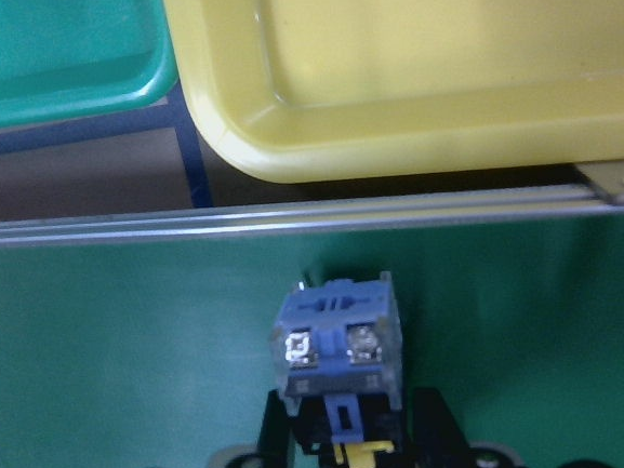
Between point (x=357, y=359) and point (x=448, y=84), the lens is nearest to point (x=357, y=359).
The grey-blue block @ (x=339, y=342) has a depth from the camera of 12.1 cm.
Point (x=346, y=123) has a depth from the camera of 18.5 cm.
